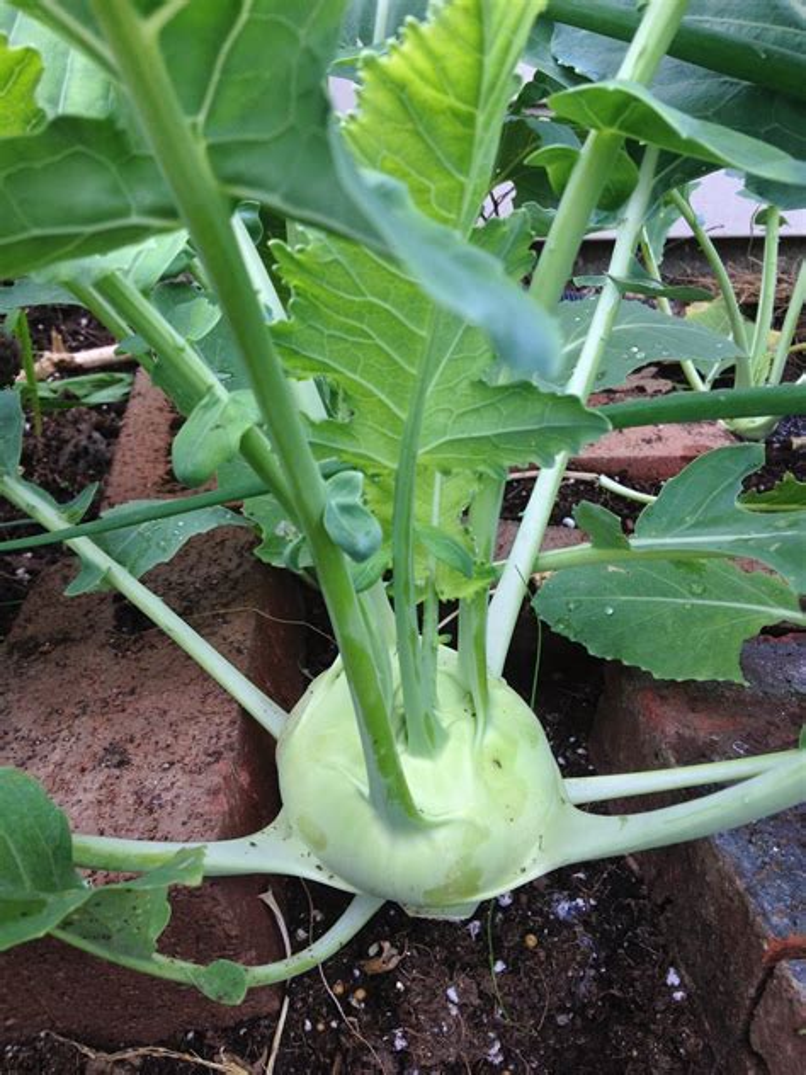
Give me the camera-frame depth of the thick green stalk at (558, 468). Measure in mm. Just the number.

509

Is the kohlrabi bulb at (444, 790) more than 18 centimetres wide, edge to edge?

No.

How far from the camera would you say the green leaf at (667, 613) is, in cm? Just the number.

51.3

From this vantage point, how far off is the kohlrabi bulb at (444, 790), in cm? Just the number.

43.9

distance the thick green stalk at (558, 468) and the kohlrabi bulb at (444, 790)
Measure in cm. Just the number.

13.2

